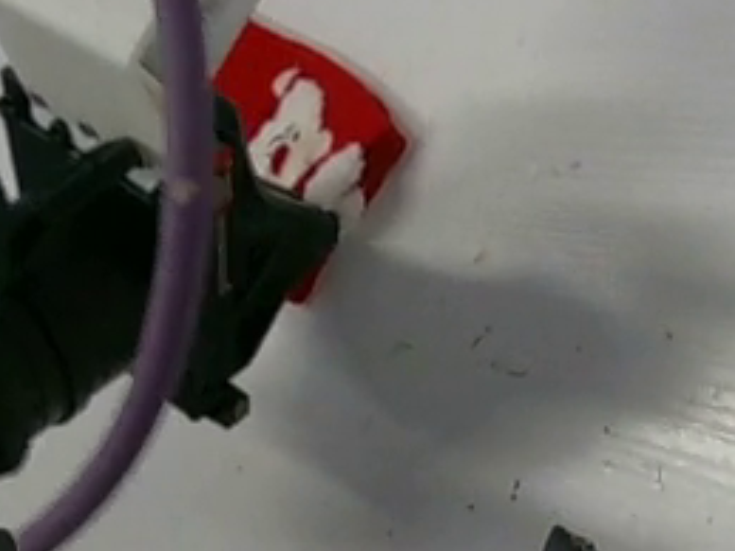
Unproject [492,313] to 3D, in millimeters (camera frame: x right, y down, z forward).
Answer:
(39, 13, 358)

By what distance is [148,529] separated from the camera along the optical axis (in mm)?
423

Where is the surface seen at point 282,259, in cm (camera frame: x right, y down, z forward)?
(-2.9, -0.4, 37.5)

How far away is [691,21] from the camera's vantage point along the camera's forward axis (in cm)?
34.8

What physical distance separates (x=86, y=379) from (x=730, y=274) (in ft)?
0.58

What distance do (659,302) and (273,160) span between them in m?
0.16

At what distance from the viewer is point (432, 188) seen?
39.0 cm

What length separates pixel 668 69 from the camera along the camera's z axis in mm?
348

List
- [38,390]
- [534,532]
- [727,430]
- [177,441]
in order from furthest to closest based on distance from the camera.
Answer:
[177,441] > [534,532] > [727,430] > [38,390]

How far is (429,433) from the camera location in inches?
14.06

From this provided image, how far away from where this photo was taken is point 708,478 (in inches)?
11.71

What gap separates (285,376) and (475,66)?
12.6 centimetres

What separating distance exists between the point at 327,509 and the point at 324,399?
0.04 metres

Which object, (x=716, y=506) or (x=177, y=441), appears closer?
(x=716, y=506)

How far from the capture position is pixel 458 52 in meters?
0.40

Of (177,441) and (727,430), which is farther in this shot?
(177,441)

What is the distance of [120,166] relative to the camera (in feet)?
0.91

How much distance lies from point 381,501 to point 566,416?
70 mm

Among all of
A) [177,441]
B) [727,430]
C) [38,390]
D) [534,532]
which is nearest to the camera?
[38,390]

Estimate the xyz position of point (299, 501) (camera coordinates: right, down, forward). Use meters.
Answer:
(-0.024, 0.079, 0.381)

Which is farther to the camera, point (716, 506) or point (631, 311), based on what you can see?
point (631, 311)

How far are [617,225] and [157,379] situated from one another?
0.555 feet

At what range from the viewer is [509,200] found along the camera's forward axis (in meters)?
0.37
